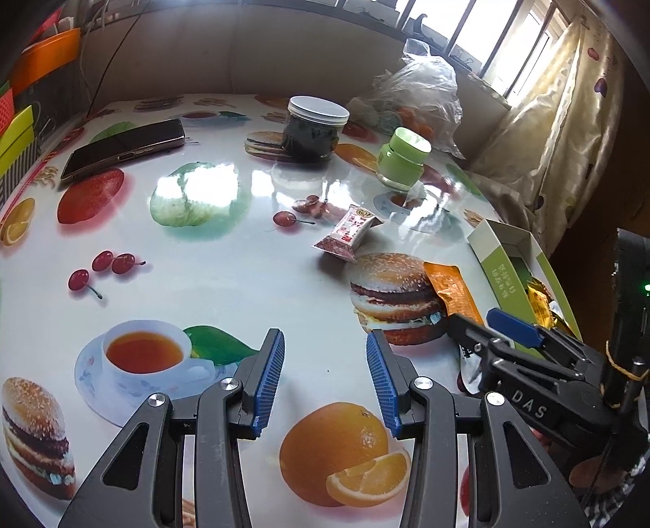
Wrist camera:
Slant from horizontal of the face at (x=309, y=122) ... 82°
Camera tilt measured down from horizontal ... 50°
